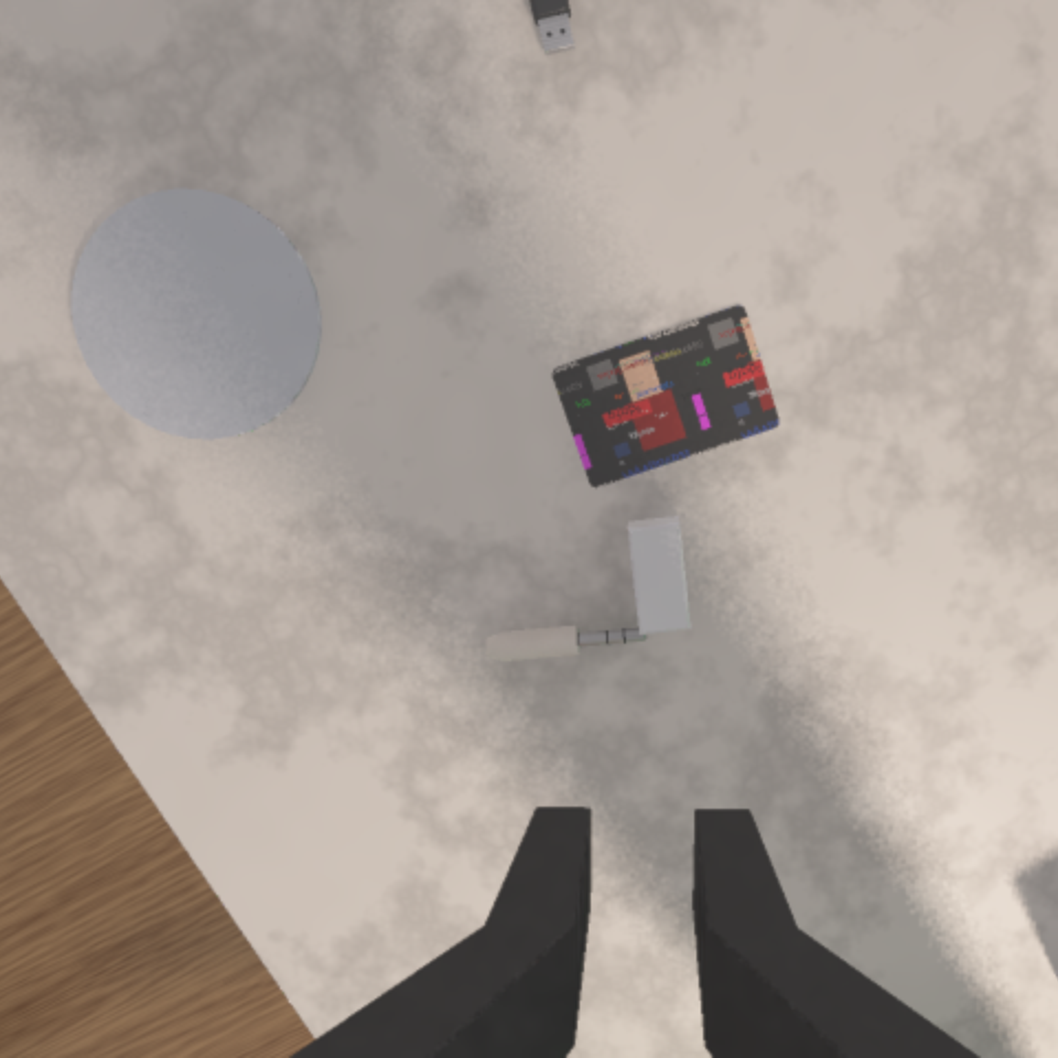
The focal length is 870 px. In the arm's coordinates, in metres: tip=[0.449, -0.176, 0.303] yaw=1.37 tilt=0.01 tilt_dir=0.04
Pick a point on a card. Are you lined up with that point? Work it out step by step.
Card: pixel (666, 395)
Where the gripper would land: (645, 534)
Gap right in the picture: about 0.008 m
Gap up in the picture: about 0.056 m
Picture right, in the arm's axes = (cos(yaw), sin(yaw)) = (cos(1.37), sin(1.37)) = (0.199, 0.980)
Picture up, in the arm's axes = (-sin(yaw), cos(yaw)) = (-0.980, 0.199)
Move = gap right * picture right + gap up * picture up = 0.008 * (0.199, 0.980) + 0.056 * (-0.980, 0.199) = (-0.053, 0.019) m
Target = tip + move = (0.449, -0.176) + (-0.053, 0.019) = (0.396, -0.157) m
Length of the move = sqrt((-0.053)^2 + 0.019^2) = 0.056 m
Lined up (within 0.02 m)? 0.056 >= 0.02, so no
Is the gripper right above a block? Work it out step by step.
Block: pixel (660, 576)
Where the gripper would land: (645, 534)
Gap right in the picture: about 0.006 m
Gap up in the picture: about -0.018 m
Picture right, in the arm's axes = (cos(yaw), sin(yaw)) = (cos(1.37), sin(1.37)) = (0.199, 0.980)
Picture up, in the arm's axes = (-sin(yaw), cos(yaw)) = (-0.980, 0.199)
Move = gap right * picture right + gap up * picture up = 0.006 * (0.199, 0.980) + (-0.018) * (-0.980, 0.199) = (0.019, 0.002) m
Target = tip + move = (0.449, -0.176) + (0.019, 0.002) = (0.468, -0.174) m
Length of the move = sqrt(0.019^2 + 0.002^2) = 0.019 m
Lined up (within 0.02 m)? 0.019 < 0.02, so yes
